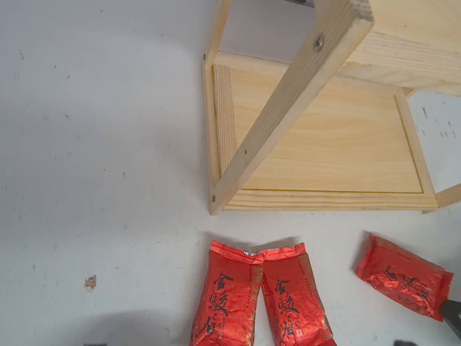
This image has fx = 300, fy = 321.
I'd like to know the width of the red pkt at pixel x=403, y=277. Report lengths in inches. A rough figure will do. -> Roughly 2 inches
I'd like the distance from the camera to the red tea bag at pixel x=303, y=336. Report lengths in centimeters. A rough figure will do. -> Roughly 28 centimeters
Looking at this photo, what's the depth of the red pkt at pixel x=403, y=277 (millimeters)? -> Roughly 324 millimeters
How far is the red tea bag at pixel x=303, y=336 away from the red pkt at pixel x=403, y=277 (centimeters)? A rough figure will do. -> Roughly 13 centimeters
